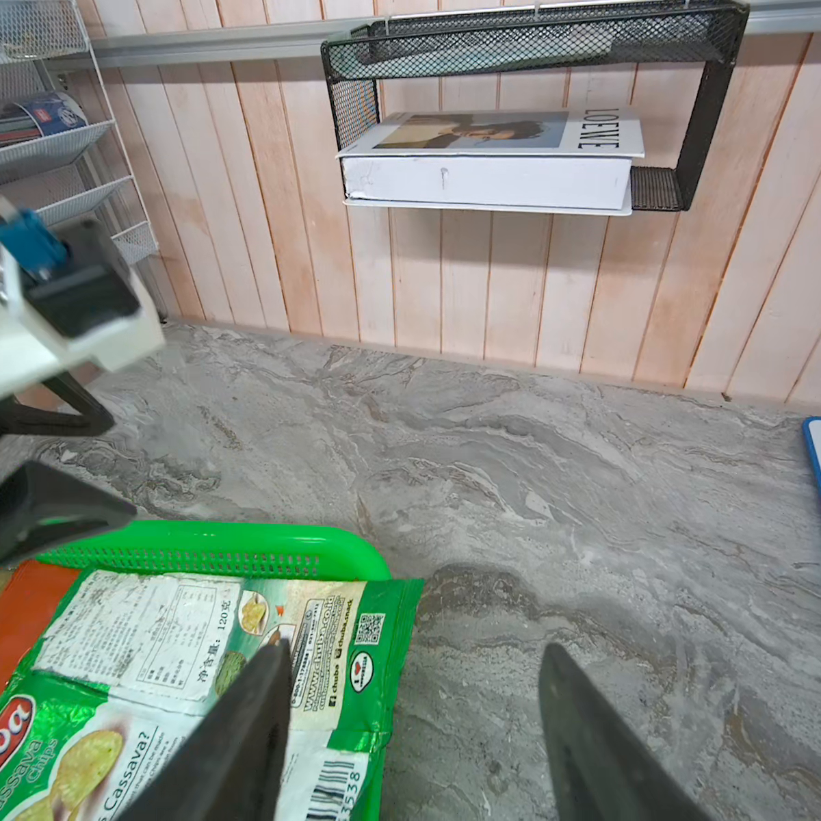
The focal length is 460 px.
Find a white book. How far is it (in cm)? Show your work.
Position in the image: (506, 161)
Endpoints: (341, 159), (632, 159)
Apparent size = 632 - 341 = 291 px
Actual size ≈ 25.8 cm
Distance from the camera = focal length × actual size / apparent size = 460 × 25.8 / 291 = 40.8 cm
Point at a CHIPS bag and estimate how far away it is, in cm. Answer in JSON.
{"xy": [146, 645], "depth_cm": 34.5}
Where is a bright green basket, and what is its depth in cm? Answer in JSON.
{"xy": [210, 542], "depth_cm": 37.3}
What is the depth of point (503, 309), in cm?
66.4
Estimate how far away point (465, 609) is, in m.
0.416
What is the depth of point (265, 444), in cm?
59.4
